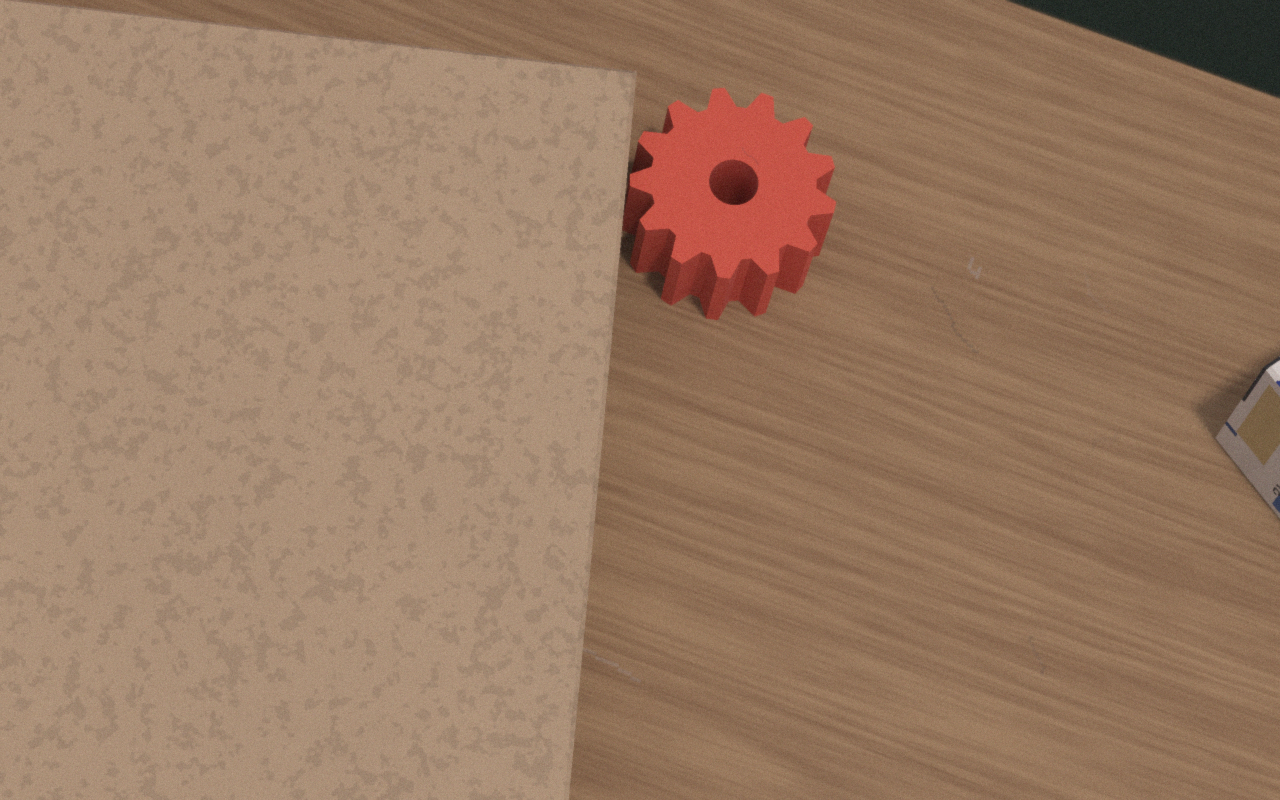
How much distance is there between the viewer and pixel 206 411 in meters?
0.59

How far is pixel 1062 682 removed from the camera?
0.61 m

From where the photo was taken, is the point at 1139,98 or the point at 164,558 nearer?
the point at 164,558

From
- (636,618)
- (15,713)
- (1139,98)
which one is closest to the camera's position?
(15,713)

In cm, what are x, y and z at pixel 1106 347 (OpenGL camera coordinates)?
(8.0, 0.9, -63.6)

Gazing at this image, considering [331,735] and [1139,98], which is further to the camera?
[1139,98]

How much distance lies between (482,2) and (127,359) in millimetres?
100

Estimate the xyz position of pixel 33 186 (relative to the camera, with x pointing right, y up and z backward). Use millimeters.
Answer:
(-98, 34, -602)

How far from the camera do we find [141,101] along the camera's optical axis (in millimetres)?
609

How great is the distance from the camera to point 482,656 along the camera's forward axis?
1.906 feet

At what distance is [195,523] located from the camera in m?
0.58

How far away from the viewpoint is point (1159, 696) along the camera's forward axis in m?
0.61

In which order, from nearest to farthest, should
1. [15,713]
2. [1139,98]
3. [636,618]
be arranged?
[15,713]
[636,618]
[1139,98]

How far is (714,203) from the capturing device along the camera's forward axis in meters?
0.62

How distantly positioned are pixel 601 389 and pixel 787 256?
0.145 ft

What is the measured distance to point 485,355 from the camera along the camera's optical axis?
1.965ft

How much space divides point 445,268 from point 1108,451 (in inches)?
4.62

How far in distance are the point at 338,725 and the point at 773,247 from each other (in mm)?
110

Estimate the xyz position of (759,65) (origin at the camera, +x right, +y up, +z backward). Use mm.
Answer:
(21, 58, -649)

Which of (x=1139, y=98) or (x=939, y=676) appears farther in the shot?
(x=1139, y=98)

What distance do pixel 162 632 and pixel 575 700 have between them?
2.56 inches

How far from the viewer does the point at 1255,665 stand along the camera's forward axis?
61.8 cm

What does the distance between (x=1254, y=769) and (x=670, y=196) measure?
13.5 cm
